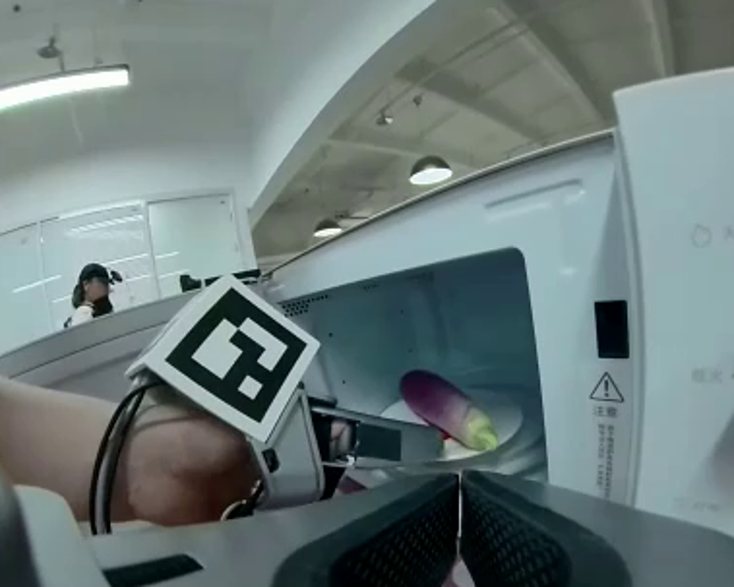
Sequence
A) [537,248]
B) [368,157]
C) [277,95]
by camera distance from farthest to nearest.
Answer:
[368,157]
[277,95]
[537,248]

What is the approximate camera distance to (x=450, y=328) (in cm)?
46.3

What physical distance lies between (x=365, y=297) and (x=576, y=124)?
5508 mm

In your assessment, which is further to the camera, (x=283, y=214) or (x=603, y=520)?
(x=283, y=214)

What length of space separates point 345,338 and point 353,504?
31.4 cm

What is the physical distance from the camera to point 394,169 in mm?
5029

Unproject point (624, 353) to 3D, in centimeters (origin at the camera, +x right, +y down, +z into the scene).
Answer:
(9.0, 2.0, 7.6)

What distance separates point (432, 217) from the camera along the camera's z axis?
140mm

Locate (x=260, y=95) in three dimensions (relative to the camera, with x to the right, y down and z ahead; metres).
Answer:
(-1.152, -1.930, 2.766)

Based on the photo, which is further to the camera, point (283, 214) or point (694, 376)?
point (283, 214)

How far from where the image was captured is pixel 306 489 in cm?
13.7

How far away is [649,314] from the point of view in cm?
4.8

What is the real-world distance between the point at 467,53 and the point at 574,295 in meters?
3.996

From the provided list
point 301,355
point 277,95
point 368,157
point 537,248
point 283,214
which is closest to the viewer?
point 537,248

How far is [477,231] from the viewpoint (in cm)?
12.1

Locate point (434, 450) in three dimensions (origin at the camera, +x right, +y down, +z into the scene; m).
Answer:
(0.049, 0.126, 0.211)

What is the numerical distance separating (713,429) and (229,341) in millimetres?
187

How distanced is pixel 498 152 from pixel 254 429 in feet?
18.647

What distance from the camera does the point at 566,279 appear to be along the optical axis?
3.62 inches

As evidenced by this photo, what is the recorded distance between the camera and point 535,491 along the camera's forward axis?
0.226 ft

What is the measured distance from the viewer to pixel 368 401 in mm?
390

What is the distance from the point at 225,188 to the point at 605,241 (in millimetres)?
3772

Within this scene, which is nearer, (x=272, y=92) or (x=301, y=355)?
(x=301, y=355)
